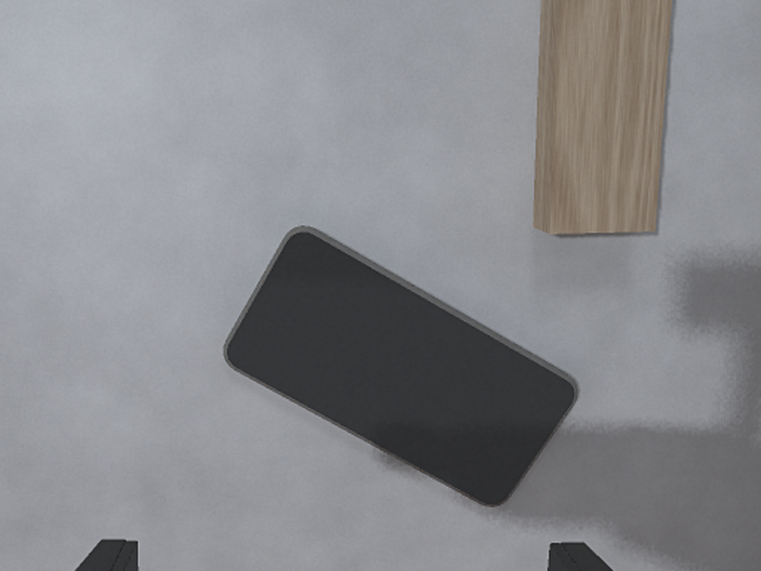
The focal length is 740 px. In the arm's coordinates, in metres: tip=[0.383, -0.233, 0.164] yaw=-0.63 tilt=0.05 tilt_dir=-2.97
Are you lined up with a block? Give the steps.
Block: pixel (601, 95)
Spot straight below the gripper: (336, 345)
Gap right in the picture ~ 0.100 m
Gap up in the picture ~ 0.107 m
Picture right, in the arm's axes = (cos(yaw), sin(yaw)) = (cos(-0.63), sin(-0.63)) = (0.808, -0.589)
Picture up, in the arm's axes = (-sin(yaw), cos(yaw)) = (0.589, 0.808)
Move = gap right * picture right + gap up * picture up = 0.100 * (0.808, -0.589) + 0.107 * (0.589, 0.808) = (0.144, 0.028) m
New position = tip + move = (0.383, -0.233) + (0.144, 0.028) = (0.527, -0.205) m
Length of the move = sqrt(0.144**2 + 0.028**2) = 0.147 m
Lined up (within 0.02 m)? 0.147 >= 0.02, so no
